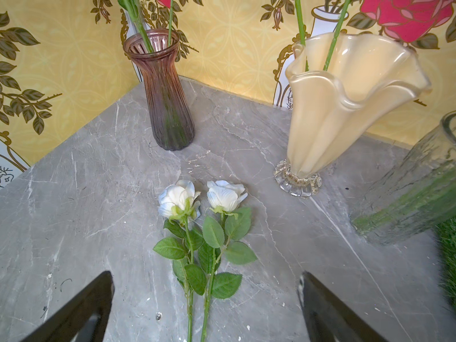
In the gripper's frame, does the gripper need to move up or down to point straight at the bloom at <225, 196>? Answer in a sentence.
Go down.
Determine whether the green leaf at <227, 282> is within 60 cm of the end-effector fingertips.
yes
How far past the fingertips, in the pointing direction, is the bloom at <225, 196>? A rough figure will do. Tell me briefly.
Estimated 21 cm.
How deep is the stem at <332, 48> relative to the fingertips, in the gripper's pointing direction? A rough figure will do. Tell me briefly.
24 cm in the pointing direction.
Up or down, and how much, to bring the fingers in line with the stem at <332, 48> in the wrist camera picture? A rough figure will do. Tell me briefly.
Estimate: 11 cm up.
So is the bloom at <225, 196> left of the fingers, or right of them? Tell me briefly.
Looks like right.
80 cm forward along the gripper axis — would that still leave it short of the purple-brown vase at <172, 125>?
no
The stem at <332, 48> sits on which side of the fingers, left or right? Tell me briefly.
right
